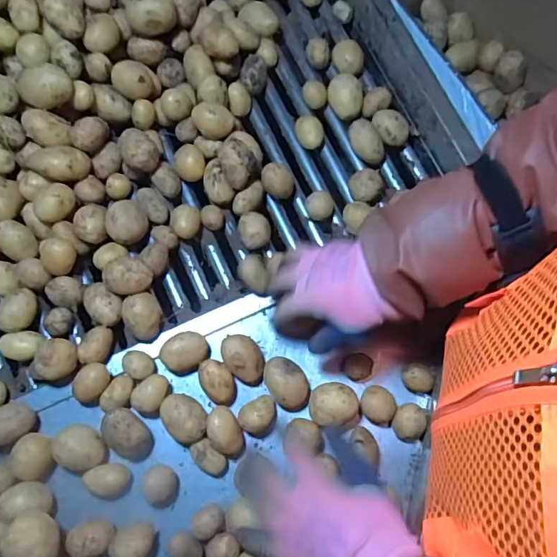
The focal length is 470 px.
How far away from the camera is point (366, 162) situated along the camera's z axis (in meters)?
0.606

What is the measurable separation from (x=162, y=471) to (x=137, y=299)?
0.185 metres

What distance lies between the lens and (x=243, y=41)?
61.5 centimetres

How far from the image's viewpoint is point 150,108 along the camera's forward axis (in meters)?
0.586

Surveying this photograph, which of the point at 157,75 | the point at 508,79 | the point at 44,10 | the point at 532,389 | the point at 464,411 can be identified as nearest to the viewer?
the point at 532,389

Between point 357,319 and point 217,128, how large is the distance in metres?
0.294

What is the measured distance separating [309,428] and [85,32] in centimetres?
51.0

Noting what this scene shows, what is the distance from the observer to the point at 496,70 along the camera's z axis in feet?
2.568

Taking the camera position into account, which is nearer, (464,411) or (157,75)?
(464,411)

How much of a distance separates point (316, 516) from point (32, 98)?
0.525m

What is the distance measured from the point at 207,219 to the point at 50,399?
0.272 meters

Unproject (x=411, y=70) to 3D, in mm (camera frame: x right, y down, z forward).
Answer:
(162, -251, 603)

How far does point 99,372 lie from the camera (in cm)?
49.1

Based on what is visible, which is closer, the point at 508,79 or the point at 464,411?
the point at 464,411

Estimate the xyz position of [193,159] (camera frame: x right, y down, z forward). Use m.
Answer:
(-0.101, -0.139, 0.570)

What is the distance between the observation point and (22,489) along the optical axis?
0.455 m

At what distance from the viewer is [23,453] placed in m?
0.458

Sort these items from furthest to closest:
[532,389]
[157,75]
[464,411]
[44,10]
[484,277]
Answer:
[157,75], [44,10], [484,277], [464,411], [532,389]

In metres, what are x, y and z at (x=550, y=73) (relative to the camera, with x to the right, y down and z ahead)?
(0.432, -0.322, 0.790)

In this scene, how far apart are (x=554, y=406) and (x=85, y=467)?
444mm

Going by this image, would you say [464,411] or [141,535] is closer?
[464,411]

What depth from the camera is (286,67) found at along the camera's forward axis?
2.153 feet

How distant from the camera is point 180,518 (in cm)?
48.4
